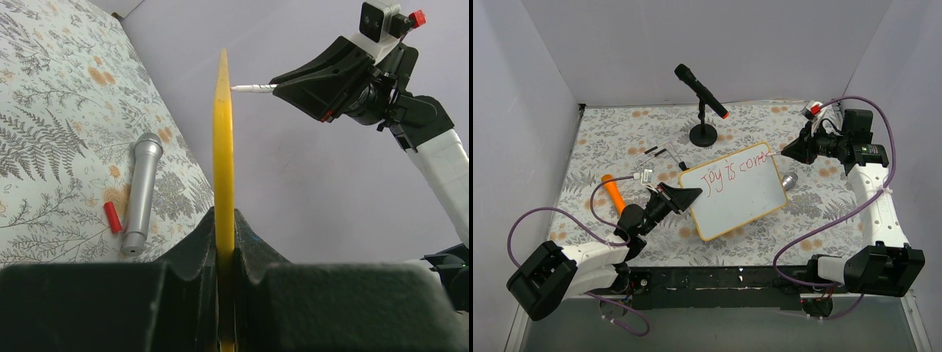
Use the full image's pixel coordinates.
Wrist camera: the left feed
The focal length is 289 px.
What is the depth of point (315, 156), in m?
0.720
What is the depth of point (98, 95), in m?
0.495
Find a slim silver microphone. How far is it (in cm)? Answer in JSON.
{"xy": [140, 194], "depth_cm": 41.2}
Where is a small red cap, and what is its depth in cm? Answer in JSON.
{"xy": [111, 216], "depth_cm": 36.8}
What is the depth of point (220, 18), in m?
0.740
